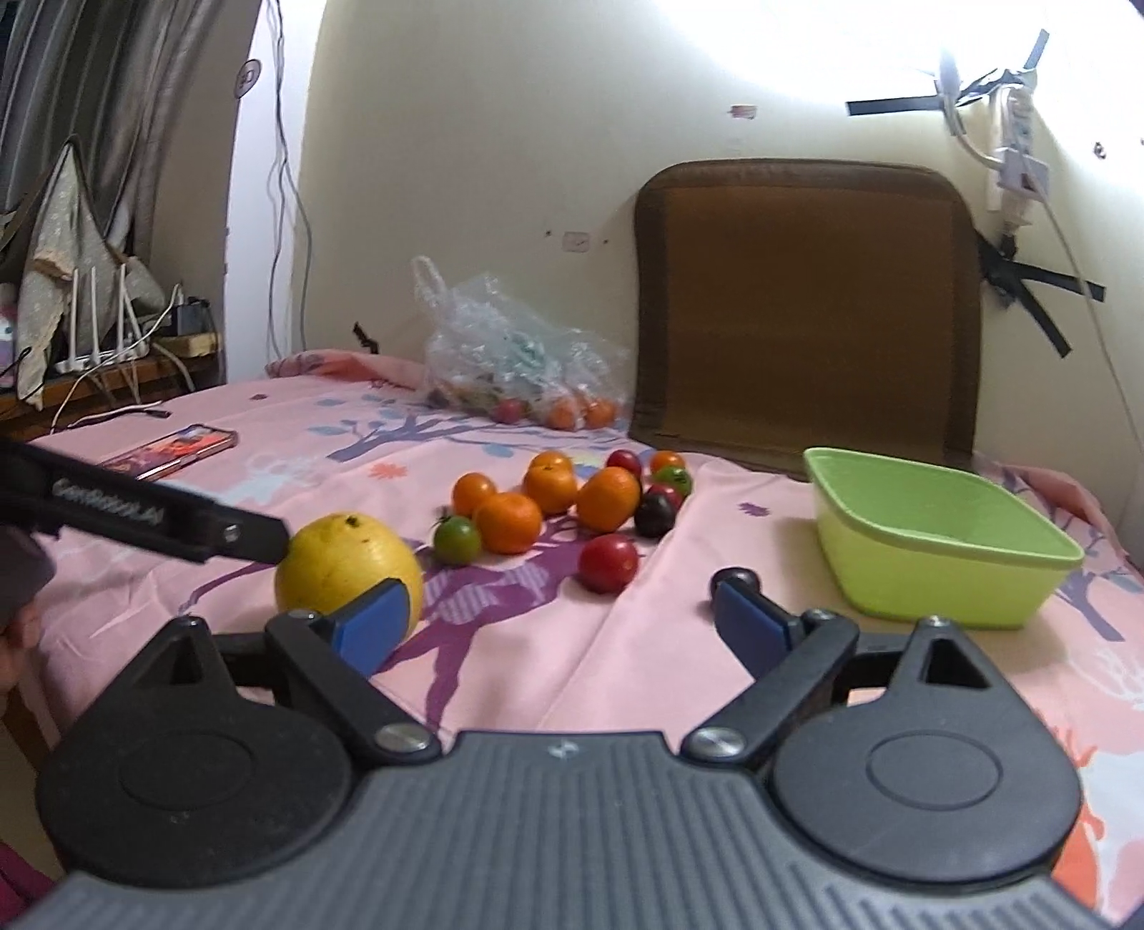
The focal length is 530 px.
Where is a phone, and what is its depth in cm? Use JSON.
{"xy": [156, 460], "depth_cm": 35.5}
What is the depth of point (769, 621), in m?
0.10
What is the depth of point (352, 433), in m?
0.49
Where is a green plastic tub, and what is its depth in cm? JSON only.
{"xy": [915, 541], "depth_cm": 20.2}
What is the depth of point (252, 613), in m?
0.22
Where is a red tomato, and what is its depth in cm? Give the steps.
Location: (609, 560)
Opposite edges: (578, 563), (638, 563)
Apparent size = 638 - 578 = 60 px
True size ≈ 3.0 cm
Distance from the camera = focal length × true size / apparent size = 530 × 3.0 / 60 = 26.5 cm
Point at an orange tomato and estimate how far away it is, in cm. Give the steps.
Location: (609, 495)
Opposite edges: (583, 525), (633, 475)
Apparent size = √((633 - 583)² + (525 - 475)²) = 71 px
True size ≈ 4.3 cm
Distance from the camera = focal length × true size / apparent size = 530 × 4.3 / 71 = 32.1 cm
